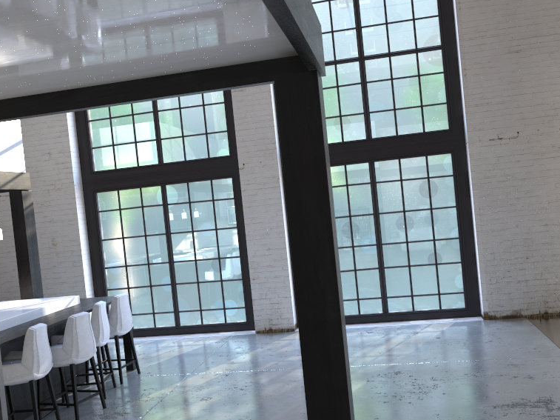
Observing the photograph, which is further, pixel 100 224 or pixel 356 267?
pixel 100 224

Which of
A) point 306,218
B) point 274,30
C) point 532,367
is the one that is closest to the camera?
point 274,30

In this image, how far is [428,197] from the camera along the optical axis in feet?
29.3

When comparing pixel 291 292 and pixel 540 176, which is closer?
pixel 540 176

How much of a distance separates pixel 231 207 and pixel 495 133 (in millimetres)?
3669

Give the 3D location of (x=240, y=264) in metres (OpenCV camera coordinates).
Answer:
(-0.56, 0.78, 9.34)

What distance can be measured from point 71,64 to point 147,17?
1.83 ft

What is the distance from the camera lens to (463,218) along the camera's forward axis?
28.9ft

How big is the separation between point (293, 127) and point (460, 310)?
7.09 m

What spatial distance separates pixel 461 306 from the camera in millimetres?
8901

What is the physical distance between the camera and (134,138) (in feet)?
31.6

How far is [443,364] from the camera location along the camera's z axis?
6.53m

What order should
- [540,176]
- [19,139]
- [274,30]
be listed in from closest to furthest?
[274,30] < [19,139] < [540,176]

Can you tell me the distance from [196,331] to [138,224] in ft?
5.86

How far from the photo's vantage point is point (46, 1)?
1.61 meters

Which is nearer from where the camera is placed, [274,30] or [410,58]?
[274,30]

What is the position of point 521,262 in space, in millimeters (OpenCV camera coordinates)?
(3060, 670, 8462)

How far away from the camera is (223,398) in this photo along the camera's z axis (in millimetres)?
6022

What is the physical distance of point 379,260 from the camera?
904 cm

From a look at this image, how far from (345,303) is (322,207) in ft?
22.8

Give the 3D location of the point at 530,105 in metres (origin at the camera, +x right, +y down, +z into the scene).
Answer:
(3.13, -1.30, 8.40)

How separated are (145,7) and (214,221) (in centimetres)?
776

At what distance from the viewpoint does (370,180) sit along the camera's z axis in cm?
905
